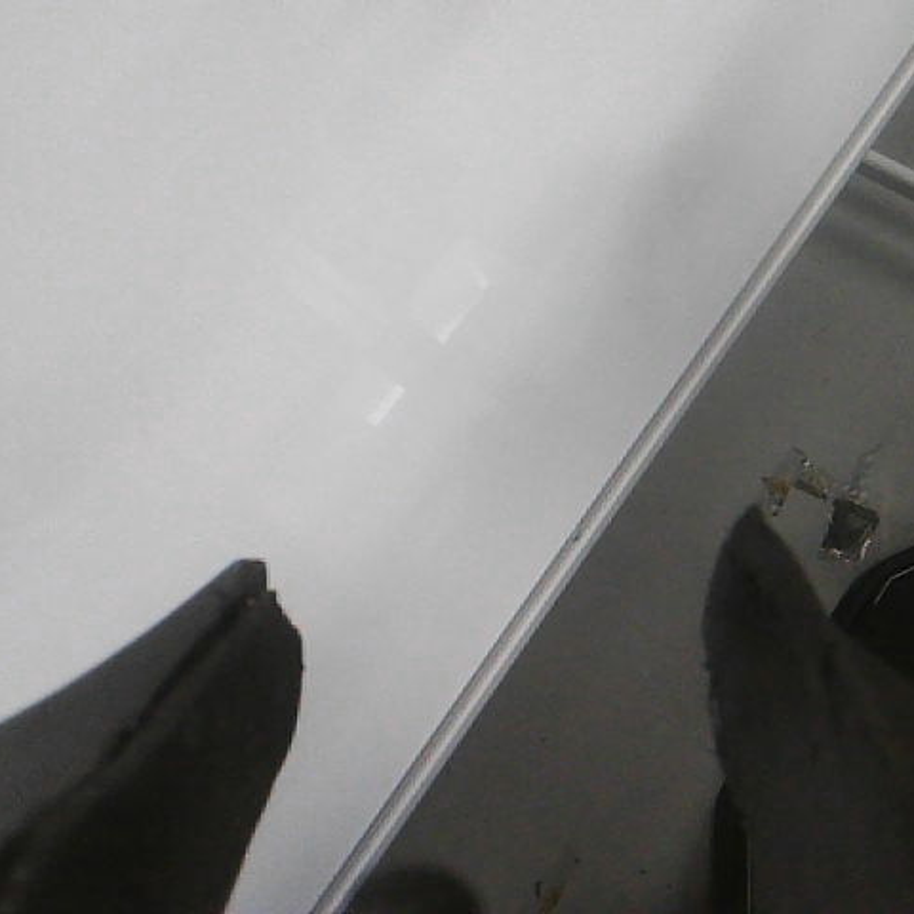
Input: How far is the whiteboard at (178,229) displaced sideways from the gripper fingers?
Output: Left: 99 millimeters.
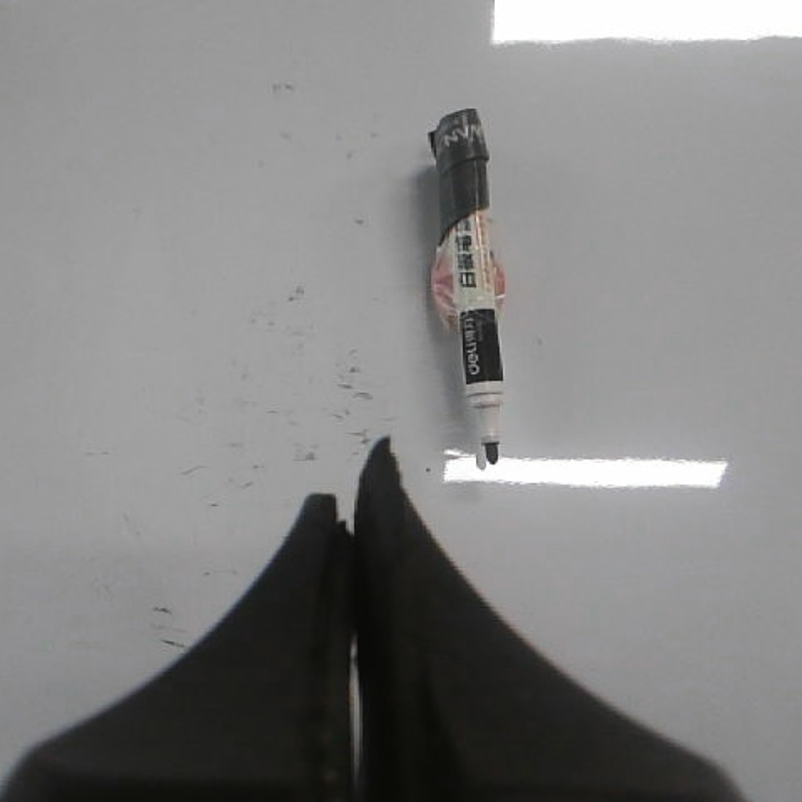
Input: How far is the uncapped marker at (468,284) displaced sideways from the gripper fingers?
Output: Right: 45 millimeters.
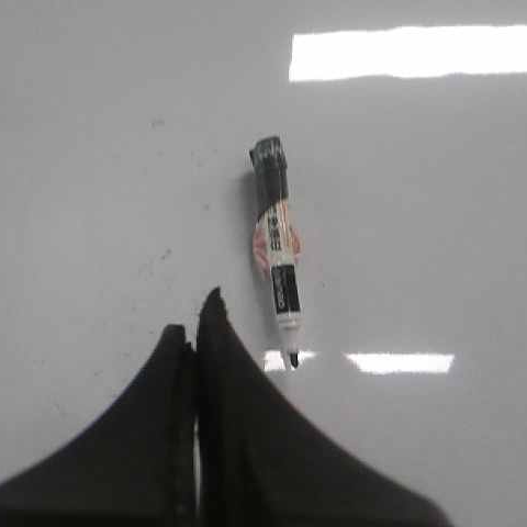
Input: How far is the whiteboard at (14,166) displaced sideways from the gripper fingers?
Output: Left: 124 millimeters.
